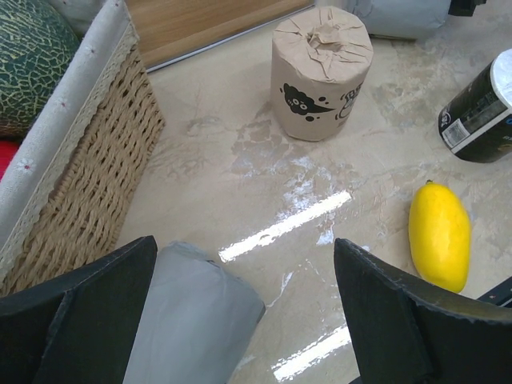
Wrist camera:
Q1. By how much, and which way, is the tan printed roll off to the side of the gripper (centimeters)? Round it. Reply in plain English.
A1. Measured sideways from the fingers, the position of the tan printed roll is 7 centimeters right.

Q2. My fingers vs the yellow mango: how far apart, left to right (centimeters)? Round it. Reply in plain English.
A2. The off-center distance of the yellow mango from the gripper centerline is 20 centimeters right.

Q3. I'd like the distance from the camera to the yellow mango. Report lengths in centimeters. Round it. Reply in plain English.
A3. In this image, the depth of the yellow mango is roughly 32 centimeters.

